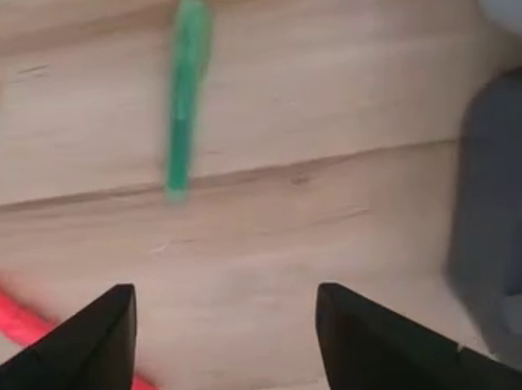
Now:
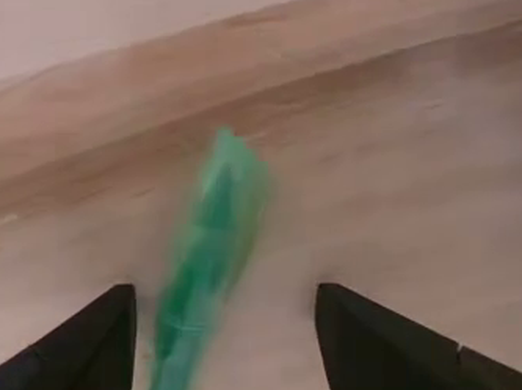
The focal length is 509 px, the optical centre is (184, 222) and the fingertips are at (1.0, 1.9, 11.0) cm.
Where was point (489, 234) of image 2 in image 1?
[358, 68]
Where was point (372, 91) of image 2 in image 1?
out of view
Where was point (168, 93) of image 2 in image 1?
out of view
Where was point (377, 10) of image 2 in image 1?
out of view
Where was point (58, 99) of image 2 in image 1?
out of view
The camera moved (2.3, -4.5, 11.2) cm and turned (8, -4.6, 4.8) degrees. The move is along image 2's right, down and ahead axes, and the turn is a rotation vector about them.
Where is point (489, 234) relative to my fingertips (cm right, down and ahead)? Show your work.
In image 1: (358, 68)
Lens distortion: small
Corrected for the turn = (358, 68) rotated by (-8, 4.6, -4.8) degrees = (387, 124)
Shift in y = 124 − 234 = -110 px
Pixels from centre = 124 − 222 = -98 px
Depth = (focal length × move down − pixels from centre × move ahead) / shift = (509 × (-4.5) − (-98) × 11.2) / (-110) = (-2290.5 − (-1097.6)) / (-110) = -1192.9 / (-110) = 10.8 cm
Right of the camera = (x − centre x) × depth / focal length = (489 − 184) × 10.8 / 509 = 6.5 cm
Down from the camera = (y − centre y) × depth / focal length = (234 − 222) × 10.8 / 509 = 0.3 cm
From the fingertips = (right, down, depth) − fingertips = (6.5, 0.3, 10.8) − (1.0, 1.9, 11.0) = (5.5, -1.6, -0.2) cm
Between the fingers? no
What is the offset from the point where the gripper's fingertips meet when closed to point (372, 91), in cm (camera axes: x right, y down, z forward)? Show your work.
In image 1: out of view, so can't triangulate
Estimated depth ≈ 9.7 cm
Right of the camera = (x − centre x) × depth / focal length = (372 − 184) × 9.7 / 509 = 3.6 cm
Down from the camera = (y − centre y) × depth / focal length = (91 − 222) × 9.7 / 509 = -2.5 cm
From the fingertips = (right, down, depth) − fingertips = (3.6, -2.5, 9.7) − (1.0, 1.9, 11.0) = (2.6, -4.4, -1.3) cm
Between the fingers? no
